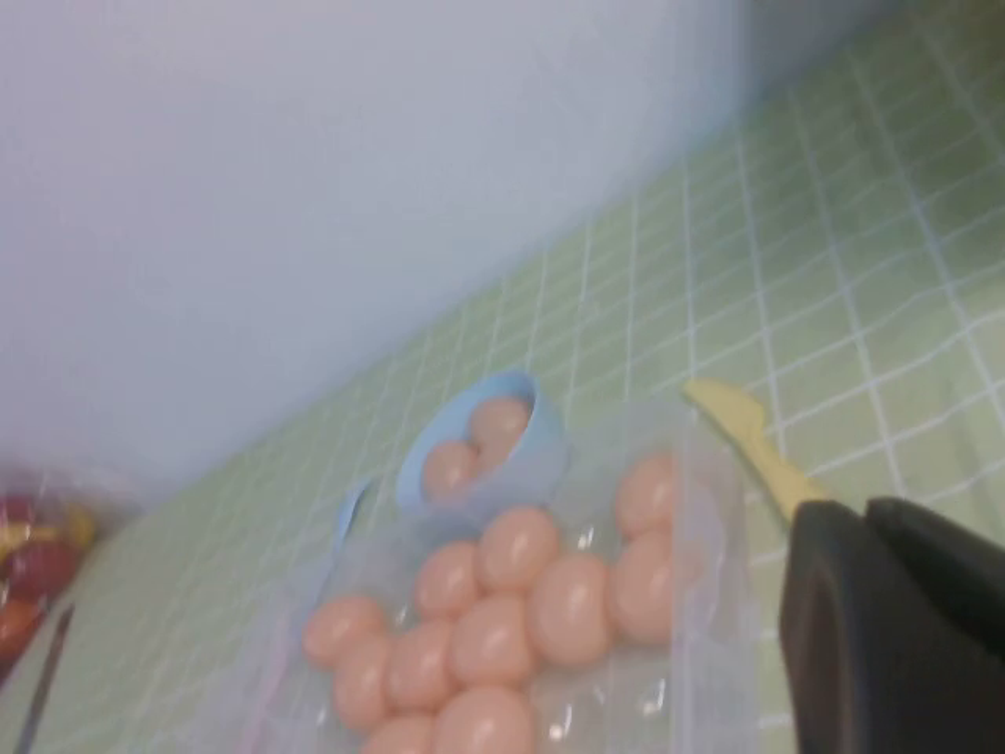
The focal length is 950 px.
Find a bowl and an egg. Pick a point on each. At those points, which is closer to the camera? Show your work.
Bowl: at (542, 467), depth ≈ 50.7 cm
Egg: at (570, 627), depth ≈ 42.7 cm
Compare the depths: 42.7 < 50.7
Closer to the camera: egg
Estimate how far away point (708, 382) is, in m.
0.53
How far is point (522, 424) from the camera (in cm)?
56.5
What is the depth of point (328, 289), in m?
0.91
